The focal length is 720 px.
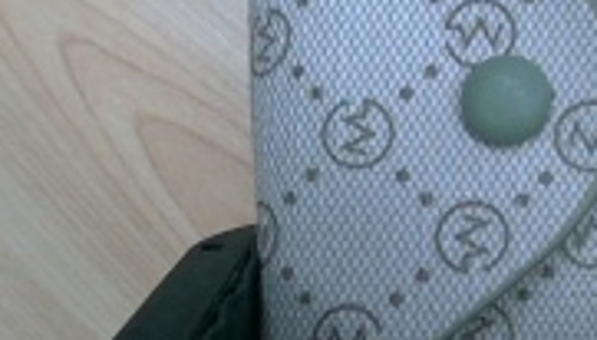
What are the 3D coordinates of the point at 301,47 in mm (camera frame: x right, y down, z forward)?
(1, -14, 86)

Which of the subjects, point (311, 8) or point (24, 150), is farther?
point (24, 150)

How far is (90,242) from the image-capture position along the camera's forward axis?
19.3 cm

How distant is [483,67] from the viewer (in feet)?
0.262

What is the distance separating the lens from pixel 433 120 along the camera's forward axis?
8.1 cm

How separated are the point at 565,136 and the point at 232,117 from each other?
0.126 metres

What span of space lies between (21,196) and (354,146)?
0.136m

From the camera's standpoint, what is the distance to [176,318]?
3.01 inches

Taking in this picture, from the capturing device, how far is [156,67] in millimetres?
198

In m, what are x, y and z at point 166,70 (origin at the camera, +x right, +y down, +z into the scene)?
(-0.033, -0.025, 0.198)

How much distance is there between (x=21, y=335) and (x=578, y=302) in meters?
0.154

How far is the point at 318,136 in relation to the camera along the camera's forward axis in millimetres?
85

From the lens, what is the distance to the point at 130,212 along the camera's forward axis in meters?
0.194

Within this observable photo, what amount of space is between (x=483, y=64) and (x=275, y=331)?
1.58 inches

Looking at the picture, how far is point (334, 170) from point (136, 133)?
0.121 metres

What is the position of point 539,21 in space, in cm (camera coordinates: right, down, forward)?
(2.7, -1.7, 7.9)

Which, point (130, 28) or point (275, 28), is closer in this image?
point (275, 28)

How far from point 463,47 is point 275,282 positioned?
0.035 m

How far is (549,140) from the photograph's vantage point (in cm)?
7.9

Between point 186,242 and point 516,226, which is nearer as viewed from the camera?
point 516,226

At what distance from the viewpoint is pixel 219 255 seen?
0.304 feet
